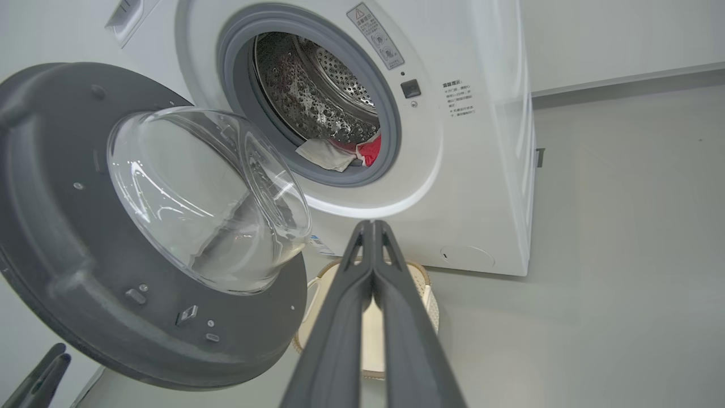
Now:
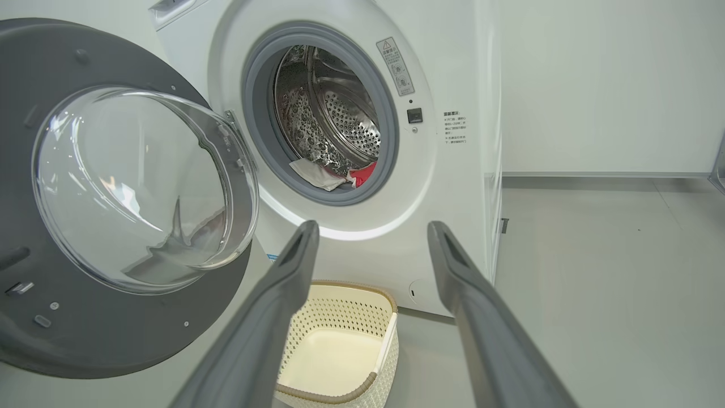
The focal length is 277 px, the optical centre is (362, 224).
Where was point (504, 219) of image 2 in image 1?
[539, 149]
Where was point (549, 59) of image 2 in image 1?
out of view
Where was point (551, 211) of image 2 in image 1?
[594, 129]
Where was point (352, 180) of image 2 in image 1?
[362, 158]
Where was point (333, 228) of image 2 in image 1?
[354, 207]
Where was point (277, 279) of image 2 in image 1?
on the gripper
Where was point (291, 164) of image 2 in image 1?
[298, 151]
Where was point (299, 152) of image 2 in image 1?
[302, 136]
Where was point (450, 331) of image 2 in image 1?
[482, 284]
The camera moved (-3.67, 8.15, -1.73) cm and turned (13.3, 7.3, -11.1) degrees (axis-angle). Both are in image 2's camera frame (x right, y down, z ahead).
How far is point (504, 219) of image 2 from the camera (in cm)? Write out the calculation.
Match in image 1: (539, 149)
Lens distortion: small
With the camera's turn undone = (539, 149) rotated by (-13.3, -7.3, 11.1) degrees = (494, 246)
Parallax in y = 246 − 219 = 27 px
Pixels from centre = 246 − 224 = 22 px
Depth = (focal length × move down − pixels from centre × move ahead) ÷ parallax = (277 × 8.15 − 22 × (-1.73)) ÷ 27 = (2257.55 − (-38.06)) ÷ 27 = 2295.61 ÷ 27 = 85.0 cm
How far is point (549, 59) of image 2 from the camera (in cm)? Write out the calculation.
Match in image 1: out of view, so can't triangulate
Estimated depth ≈ 72.0 cm
